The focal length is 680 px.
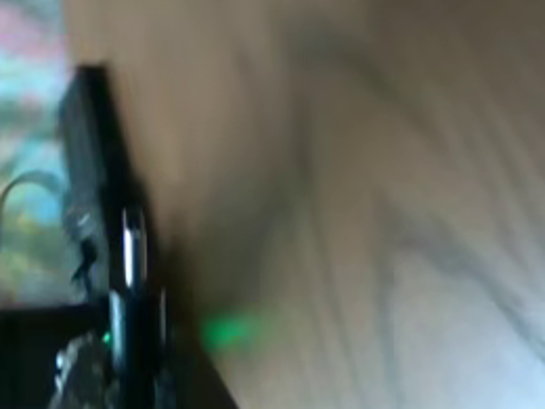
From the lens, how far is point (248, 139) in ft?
1.050

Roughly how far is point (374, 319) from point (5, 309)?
19.2 centimetres

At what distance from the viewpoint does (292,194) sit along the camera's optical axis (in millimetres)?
292

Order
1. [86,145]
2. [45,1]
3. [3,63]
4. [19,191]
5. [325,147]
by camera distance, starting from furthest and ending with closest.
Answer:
[19,191] > [3,63] > [45,1] > [86,145] > [325,147]

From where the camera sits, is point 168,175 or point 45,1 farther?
point 45,1

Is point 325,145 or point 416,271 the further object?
point 325,145

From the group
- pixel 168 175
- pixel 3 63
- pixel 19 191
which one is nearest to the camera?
pixel 168 175

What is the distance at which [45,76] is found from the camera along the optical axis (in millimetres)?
968

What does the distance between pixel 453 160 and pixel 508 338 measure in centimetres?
5.4

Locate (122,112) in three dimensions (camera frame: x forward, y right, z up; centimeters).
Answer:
(43.7, -9.8, 6.0)

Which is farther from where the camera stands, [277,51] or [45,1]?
[45,1]

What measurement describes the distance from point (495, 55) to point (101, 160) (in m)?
0.270

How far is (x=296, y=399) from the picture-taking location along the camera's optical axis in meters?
0.289

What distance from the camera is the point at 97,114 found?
0.444m

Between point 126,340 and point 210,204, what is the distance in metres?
0.263

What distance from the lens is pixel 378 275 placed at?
0.834ft

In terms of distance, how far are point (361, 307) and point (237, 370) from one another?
3.50 inches

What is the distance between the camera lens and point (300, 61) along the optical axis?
28.8cm

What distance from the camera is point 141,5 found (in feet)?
1.363

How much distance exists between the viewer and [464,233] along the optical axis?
22.5 cm

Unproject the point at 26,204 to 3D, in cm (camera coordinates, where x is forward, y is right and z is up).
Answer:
(123.9, -46.5, -0.3)

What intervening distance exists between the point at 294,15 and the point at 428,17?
73 mm

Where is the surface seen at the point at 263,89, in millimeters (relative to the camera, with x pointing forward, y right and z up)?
(311, -5, 52)
